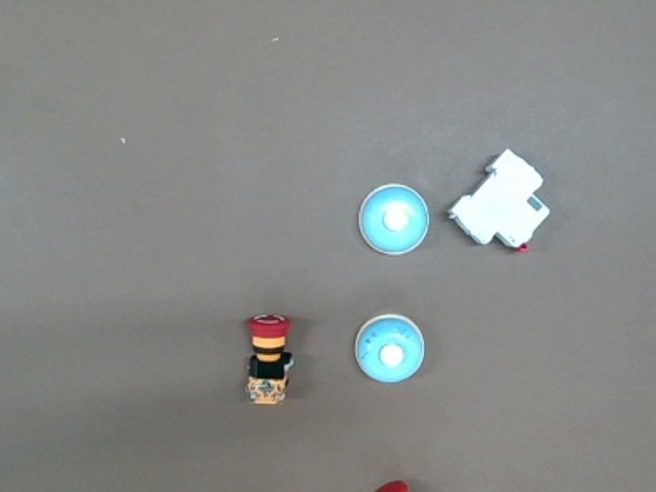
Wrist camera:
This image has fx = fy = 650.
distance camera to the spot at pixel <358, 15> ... 593 mm.
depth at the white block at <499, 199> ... 558 mm.
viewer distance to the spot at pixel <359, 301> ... 603 mm.
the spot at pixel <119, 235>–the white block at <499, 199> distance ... 349 mm.
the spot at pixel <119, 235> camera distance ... 613 mm.
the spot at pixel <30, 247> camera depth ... 617 mm.
